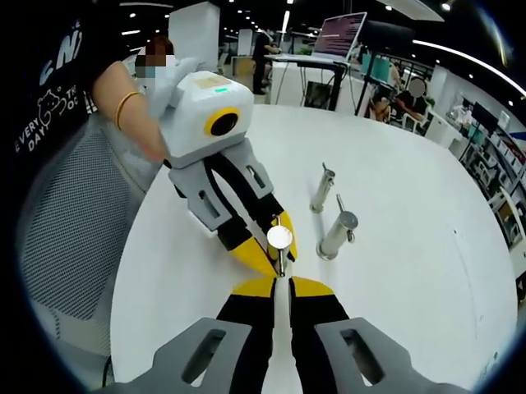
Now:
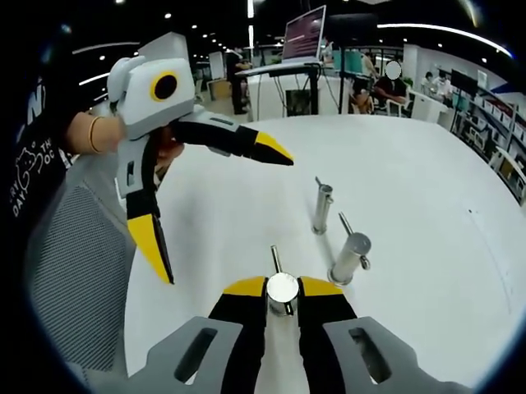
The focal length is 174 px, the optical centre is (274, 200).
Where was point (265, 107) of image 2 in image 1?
[285, 93]
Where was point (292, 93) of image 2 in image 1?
[314, 84]
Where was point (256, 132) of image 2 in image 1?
moved
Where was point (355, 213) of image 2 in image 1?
[350, 202]
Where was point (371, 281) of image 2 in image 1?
[352, 261]
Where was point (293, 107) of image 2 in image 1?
[313, 99]
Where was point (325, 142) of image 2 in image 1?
[336, 137]
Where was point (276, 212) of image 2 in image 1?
[282, 186]
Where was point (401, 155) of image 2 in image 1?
[403, 166]
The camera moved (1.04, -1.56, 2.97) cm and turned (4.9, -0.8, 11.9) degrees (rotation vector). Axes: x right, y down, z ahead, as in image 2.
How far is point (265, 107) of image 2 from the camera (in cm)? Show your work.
In image 1: (285, 93)
Lens distortion: too large to triangulate
Depth ~ 175.4 cm
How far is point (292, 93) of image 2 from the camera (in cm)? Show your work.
In image 1: (314, 84)
Lens distortion: too large to triangulate
Depth ~ 179.4 cm
